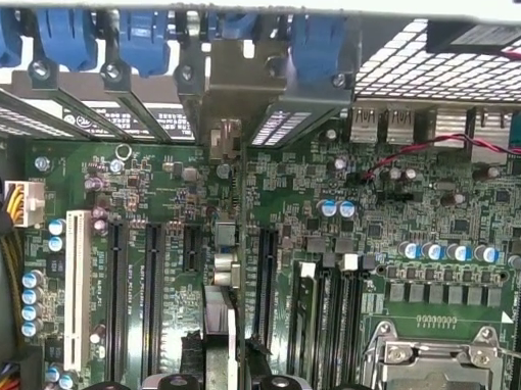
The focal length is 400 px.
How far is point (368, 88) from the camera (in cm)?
16.7
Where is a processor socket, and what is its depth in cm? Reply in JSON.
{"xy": [446, 378], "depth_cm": 21.8}
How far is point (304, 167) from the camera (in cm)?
21.6
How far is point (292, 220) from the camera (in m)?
0.218
